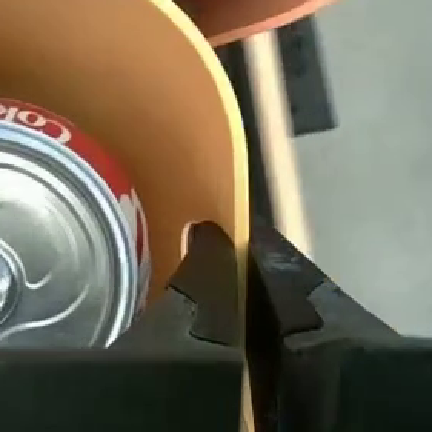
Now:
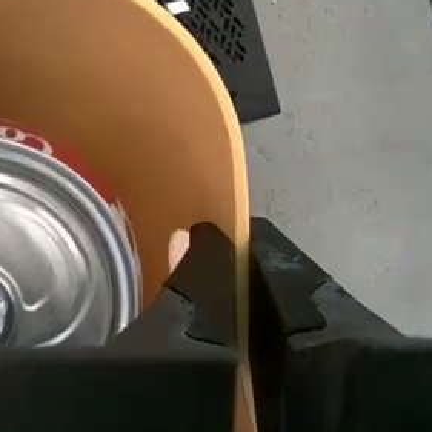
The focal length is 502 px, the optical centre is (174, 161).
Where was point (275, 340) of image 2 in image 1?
on the gripper
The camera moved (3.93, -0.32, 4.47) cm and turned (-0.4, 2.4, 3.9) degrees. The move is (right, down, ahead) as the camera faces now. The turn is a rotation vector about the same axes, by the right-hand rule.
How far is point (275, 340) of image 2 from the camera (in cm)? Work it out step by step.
Same point in image 1: it moves with the camera, so can't triangulate
Estimated depth ≈ 6.9 cm
